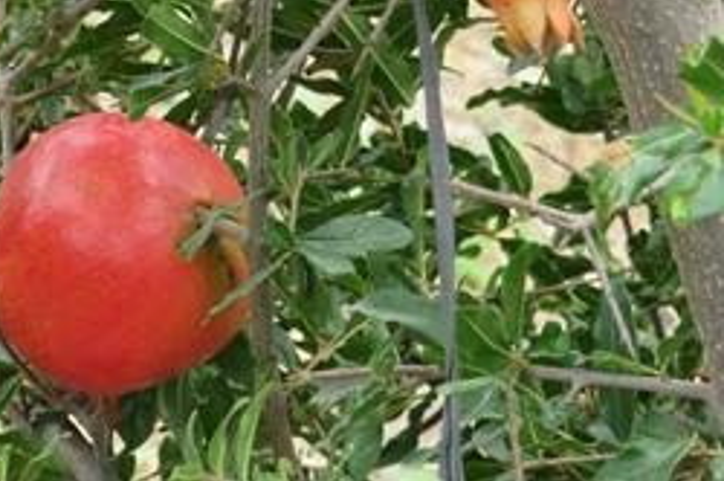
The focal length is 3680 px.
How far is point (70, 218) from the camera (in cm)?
112.9
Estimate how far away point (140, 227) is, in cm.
113.0
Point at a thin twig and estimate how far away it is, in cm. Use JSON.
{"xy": [259, 143], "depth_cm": 115.0}
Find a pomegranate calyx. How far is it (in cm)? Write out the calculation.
Position in the image: (540, 18)
Opposite edges: (490, 4), (583, 33)
Size in pixels = sqrt((583 - 490)^2 + (33 - 4)^2) = 97 px
Real size ≈ 2.4 cm
Depth = focal length * real size / size in pixels = 3680 * 2.4 / 97 = 91.1 cm
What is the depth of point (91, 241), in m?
1.128
